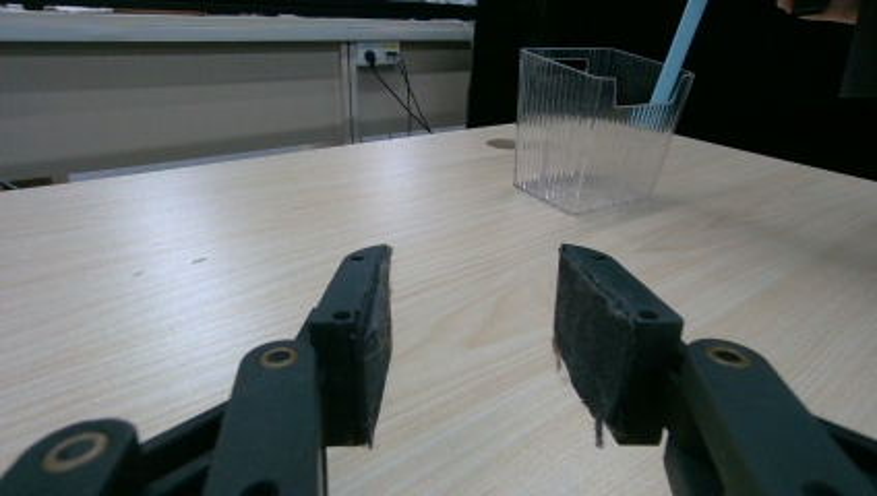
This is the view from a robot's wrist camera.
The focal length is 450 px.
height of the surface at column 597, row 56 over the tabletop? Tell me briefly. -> It's 10.8 cm up.
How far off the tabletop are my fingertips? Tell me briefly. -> The tips are 8.1 cm up.
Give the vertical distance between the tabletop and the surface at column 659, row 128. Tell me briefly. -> Its height is 6.4 cm.
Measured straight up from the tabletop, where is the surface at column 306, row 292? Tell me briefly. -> It's 0.0 cm up.
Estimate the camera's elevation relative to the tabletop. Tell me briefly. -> The camera is at 14.0 cm.
